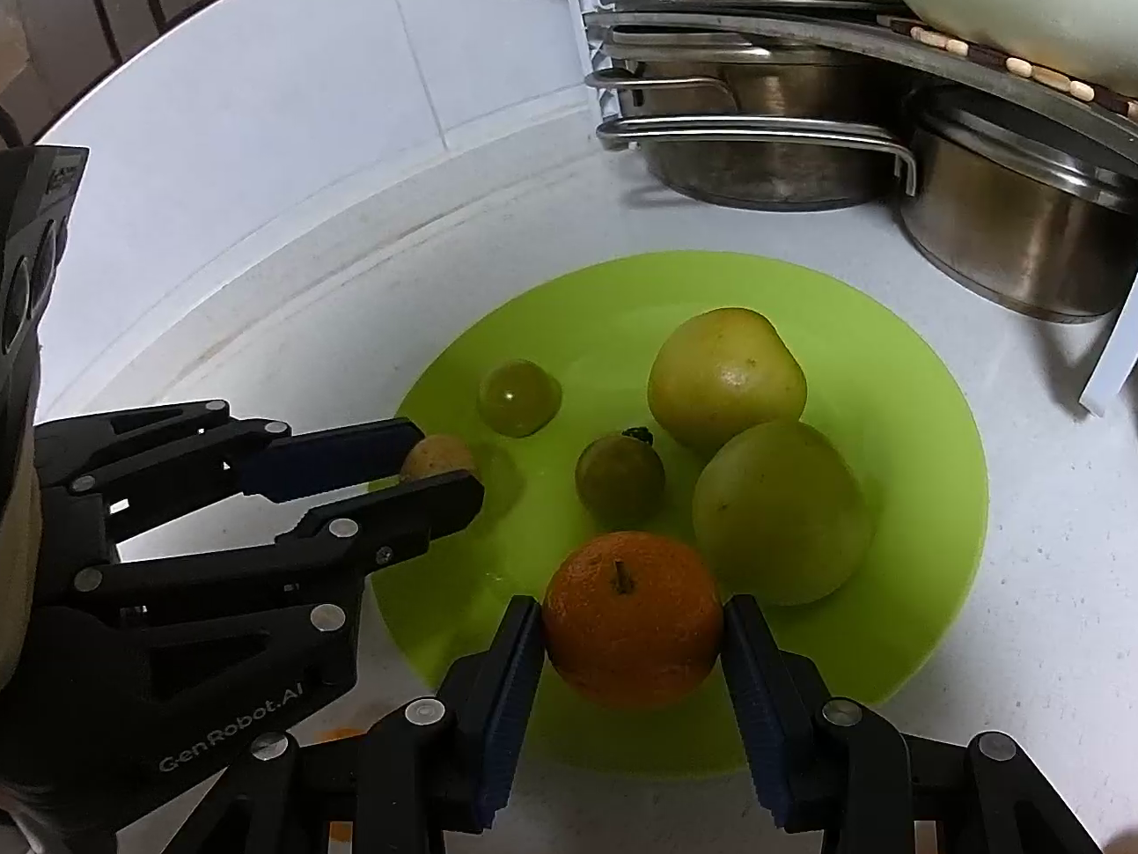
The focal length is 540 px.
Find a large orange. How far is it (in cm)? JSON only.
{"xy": [631, 602], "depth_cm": 10.2}
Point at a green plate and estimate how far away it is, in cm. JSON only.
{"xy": [885, 400], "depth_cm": 18.4}
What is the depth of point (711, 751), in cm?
12.0
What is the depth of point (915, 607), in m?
0.133
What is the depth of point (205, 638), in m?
0.070
